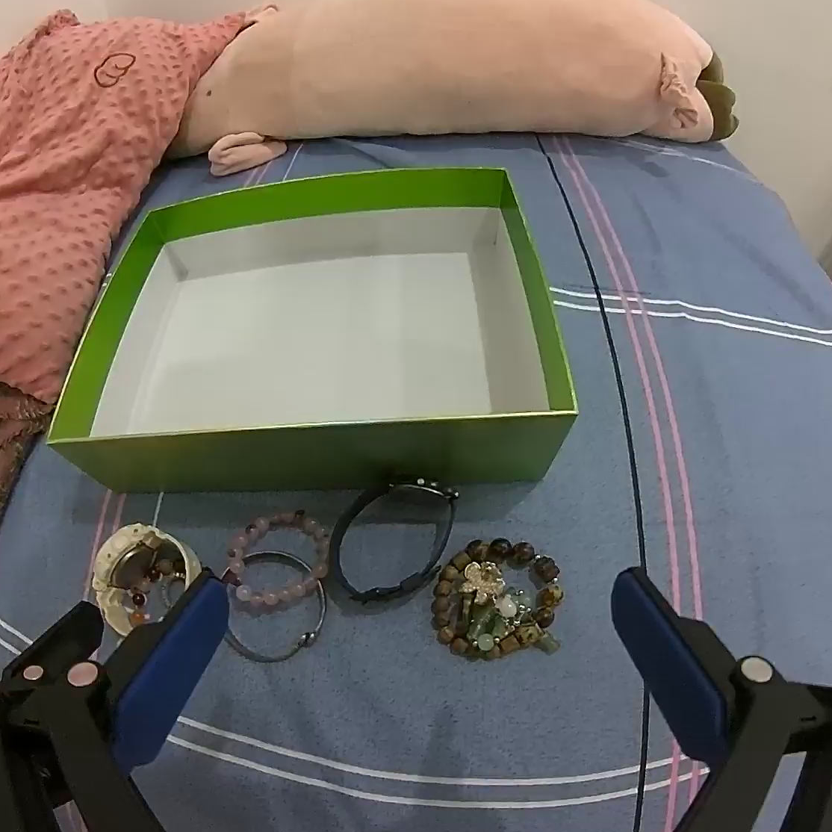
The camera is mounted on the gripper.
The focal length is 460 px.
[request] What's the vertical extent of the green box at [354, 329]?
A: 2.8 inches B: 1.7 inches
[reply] A: 2.8 inches
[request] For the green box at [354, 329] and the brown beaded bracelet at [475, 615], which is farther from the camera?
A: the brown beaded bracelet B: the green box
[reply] B: the green box
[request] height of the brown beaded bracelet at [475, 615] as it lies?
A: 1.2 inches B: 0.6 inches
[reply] B: 0.6 inches
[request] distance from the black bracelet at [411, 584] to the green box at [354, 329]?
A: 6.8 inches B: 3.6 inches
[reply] A: 6.8 inches
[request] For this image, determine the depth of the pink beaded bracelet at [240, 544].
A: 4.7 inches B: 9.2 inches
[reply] B: 9.2 inches
